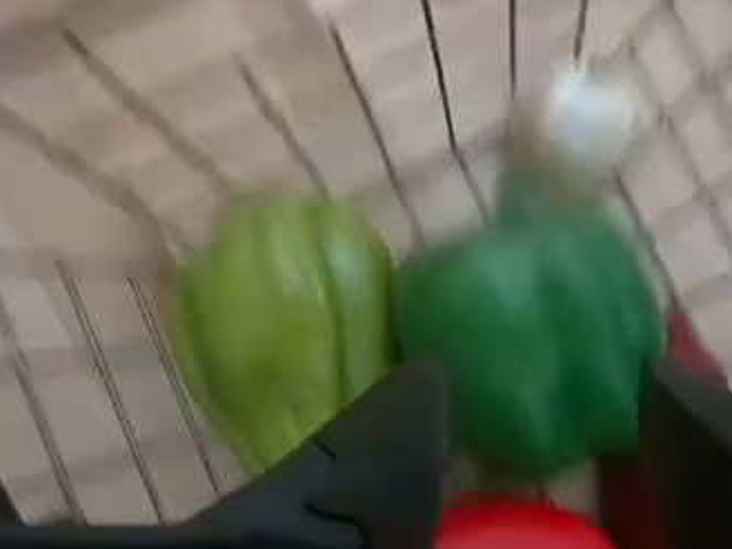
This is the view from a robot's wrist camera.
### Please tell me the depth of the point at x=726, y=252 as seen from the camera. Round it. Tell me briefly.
The depth of the point at x=726, y=252 is 0.25 m.

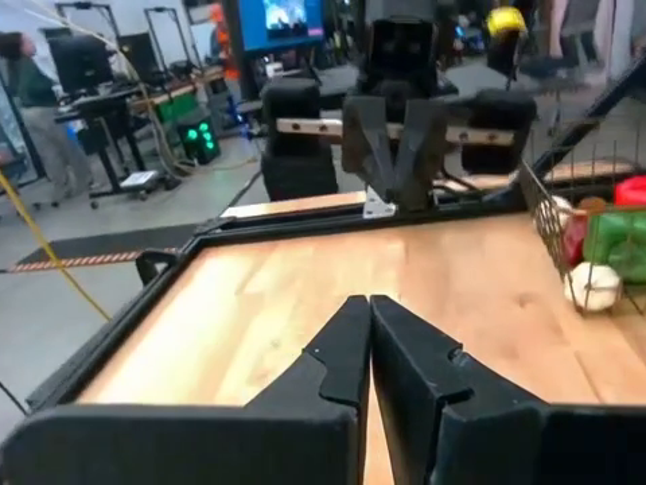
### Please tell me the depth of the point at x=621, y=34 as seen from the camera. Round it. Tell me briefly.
The depth of the point at x=621, y=34 is 3.15 m.

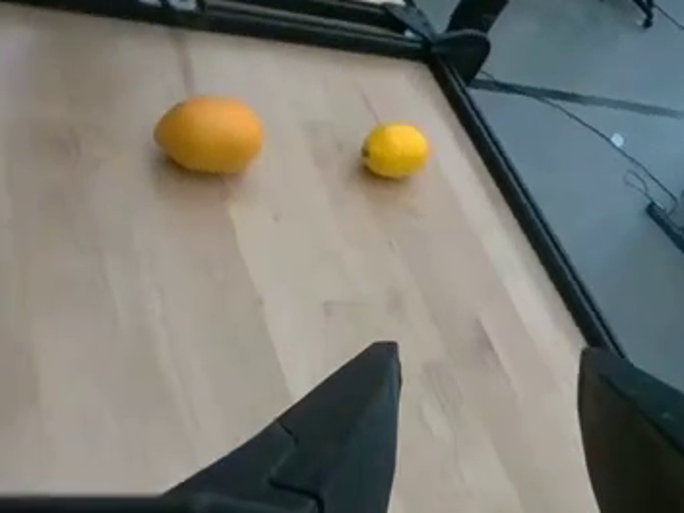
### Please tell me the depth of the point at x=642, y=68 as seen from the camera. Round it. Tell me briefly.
The depth of the point at x=642, y=68 is 3.35 m.

